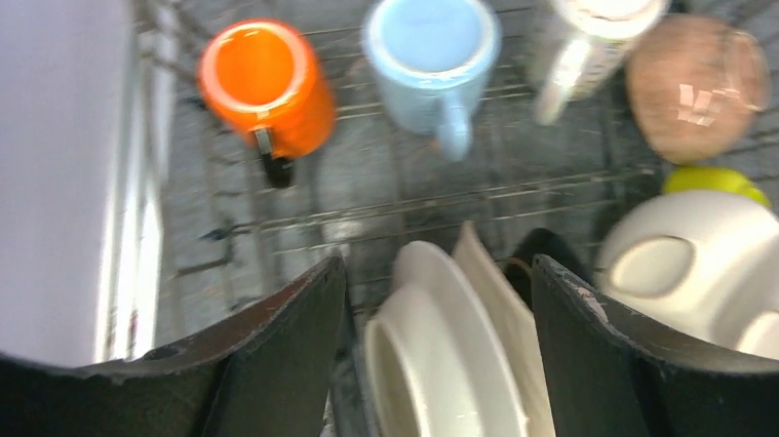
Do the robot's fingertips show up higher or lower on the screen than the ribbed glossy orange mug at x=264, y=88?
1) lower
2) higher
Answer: 1
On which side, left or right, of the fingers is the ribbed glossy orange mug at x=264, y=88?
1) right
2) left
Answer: 2
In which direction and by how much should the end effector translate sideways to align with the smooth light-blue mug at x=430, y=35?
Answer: left: 0.5 centimetres
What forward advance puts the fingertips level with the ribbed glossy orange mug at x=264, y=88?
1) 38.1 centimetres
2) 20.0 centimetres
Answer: 2
